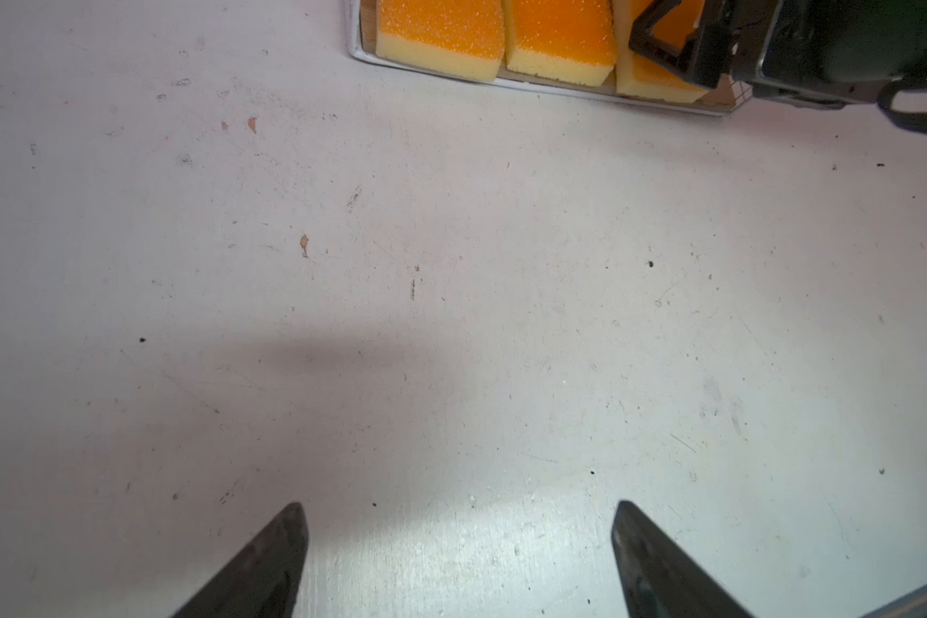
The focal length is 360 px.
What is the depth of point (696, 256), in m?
0.260
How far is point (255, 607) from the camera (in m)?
0.072
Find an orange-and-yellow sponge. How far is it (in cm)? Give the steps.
Pixel: (442, 37)
Edge pixels: (377, 40), (504, 40)
Apparent size = 504 - 377 = 127 px
Physical size ~ 7.0 cm
Distance = focal length * physical size / apparent size = 360 * 7.0 / 127 = 19.8 cm
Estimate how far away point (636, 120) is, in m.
0.269
